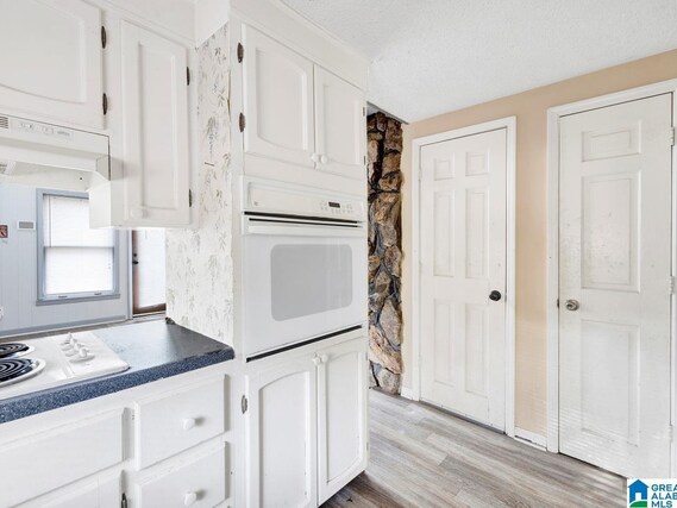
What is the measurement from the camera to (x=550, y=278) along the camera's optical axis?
2158mm

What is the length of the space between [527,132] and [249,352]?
2.20 m

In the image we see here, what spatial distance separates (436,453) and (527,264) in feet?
4.45

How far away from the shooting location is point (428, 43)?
1709 mm

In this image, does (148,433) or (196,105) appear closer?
(148,433)

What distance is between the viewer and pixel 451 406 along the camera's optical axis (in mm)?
2598

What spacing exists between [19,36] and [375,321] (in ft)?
8.97

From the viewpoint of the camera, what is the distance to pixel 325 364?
1.57m

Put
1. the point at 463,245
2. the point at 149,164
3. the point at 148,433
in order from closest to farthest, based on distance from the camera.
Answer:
the point at 148,433 < the point at 149,164 < the point at 463,245

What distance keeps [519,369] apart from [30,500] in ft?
8.20

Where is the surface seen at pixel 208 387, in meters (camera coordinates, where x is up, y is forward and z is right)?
(-0.48, 1.17, -0.47)

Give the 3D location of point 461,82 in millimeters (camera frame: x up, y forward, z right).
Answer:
(1080, 2132, 767)

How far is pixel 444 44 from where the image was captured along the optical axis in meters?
1.72

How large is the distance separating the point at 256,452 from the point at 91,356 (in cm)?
71

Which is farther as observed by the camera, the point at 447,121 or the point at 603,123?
the point at 447,121

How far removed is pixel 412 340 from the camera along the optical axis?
2800 mm

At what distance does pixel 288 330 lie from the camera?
1.41 metres

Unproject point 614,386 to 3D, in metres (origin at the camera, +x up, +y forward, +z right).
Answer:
(-0.75, 1.97, 1.57)

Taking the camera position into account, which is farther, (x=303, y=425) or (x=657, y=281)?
(x=657, y=281)

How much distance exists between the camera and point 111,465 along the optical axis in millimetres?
953

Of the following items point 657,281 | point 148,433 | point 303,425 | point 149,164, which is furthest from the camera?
point 657,281

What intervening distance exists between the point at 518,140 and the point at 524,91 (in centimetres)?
32

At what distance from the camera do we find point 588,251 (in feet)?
6.70
